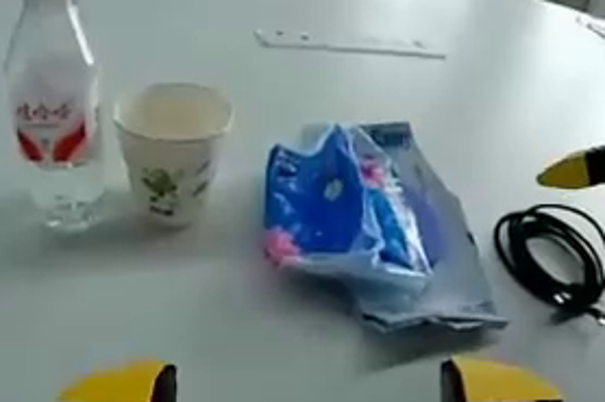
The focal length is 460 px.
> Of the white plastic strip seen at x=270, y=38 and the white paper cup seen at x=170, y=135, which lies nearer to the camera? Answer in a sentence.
Between the white plastic strip seen at x=270, y=38 and the white paper cup seen at x=170, y=135, the one closer to the camera is the white paper cup.
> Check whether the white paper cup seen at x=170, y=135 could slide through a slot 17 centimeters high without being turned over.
yep
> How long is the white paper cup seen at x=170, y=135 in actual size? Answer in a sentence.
The length of the white paper cup seen at x=170, y=135 is about 8.6 centimeters.
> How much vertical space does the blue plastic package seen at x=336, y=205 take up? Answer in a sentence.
The blue plastic package seen at x=336, y=205 stands 4.9 centimeters high.
